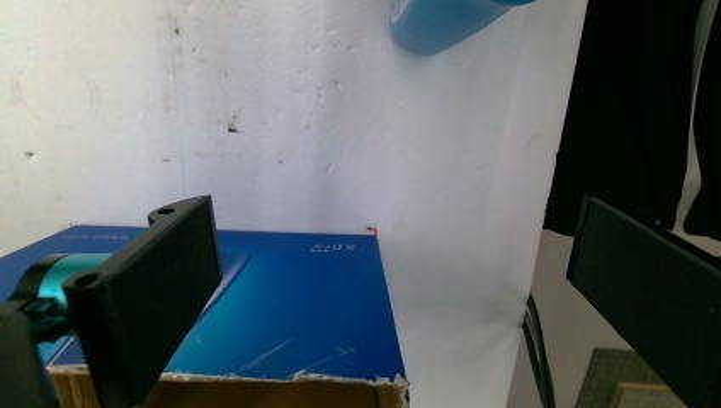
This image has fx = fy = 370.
Input: Estimate depth: the point at (459, 96). Give it in millimeters. Use a full sentence.
Output: Relative to the camera, the point at (459, 96) sits at a depth of 283 millimeters.
Input: Give the depth of the point at (313, 186) relative to the camera. Give it in millimeters. Use a full sentence.
Output: Relative to the camera, the point at (313, 186) sits at a depth of 298 millimeters.
Input: Depth ordering question: the point at (677, 204) in front of the point at (19, 121) relative to the camera?
Output: nope
Input: Seen from the camera, which is farther off, the point at (92, 68) or the point at (575, 97)? Use a full sentence.
Output: Out of the point at (92, 68) and the point at (575, 97), the one further from the camera is the point at (575, 97).
Input: what is distance of the point at (407, 250) to the camera
Give it in millimeters. Use a full sentence.
Output: Along the camera's viewing axis, the point at (407, 250) is 318 millimeters out.
Input: distance from the point at (92, 68) to the point at (313, 186), in millimeters? Use a full sentence.
Output: Going straight from the point at (92, 68) to the point at (313, 186) covers 180 millimeters.
Input: What's the straight distance from the point at (677, 204) over to the point at (19, 121), in millimeters? Use a full sentence.
Output: The real-world distance between the point at (677, 204) and the point at (19, 121) is approximately 598 millimeters.
